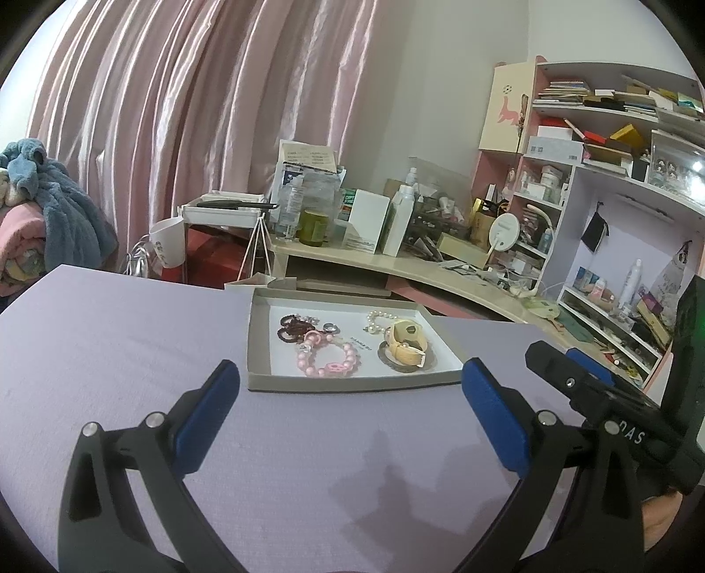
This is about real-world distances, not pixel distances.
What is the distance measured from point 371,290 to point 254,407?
64.9 centimetres

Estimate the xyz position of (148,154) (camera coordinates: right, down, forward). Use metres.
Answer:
(-0.762, -0.500, 0.711)

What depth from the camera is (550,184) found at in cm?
83.7

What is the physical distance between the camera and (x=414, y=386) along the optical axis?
313 millimetres

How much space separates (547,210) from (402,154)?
67.0cm

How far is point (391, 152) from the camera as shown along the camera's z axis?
1.068 meters

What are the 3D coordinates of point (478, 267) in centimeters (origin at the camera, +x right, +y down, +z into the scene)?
(52.4, -8.6, 103.3)

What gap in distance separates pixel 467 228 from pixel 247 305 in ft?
3.599

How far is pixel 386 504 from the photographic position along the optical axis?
0.170 meters

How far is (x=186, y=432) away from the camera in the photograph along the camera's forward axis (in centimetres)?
6.0

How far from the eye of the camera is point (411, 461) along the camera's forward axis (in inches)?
8.51

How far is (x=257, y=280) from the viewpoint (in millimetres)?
682

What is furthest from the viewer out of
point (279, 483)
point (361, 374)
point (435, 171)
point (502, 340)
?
point (435, 171)

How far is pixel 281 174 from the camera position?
0.765m

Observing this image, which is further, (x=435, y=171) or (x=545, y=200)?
(x=435, y=171)

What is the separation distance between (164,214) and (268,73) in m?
0.678

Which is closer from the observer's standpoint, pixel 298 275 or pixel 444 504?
pixel 444 504
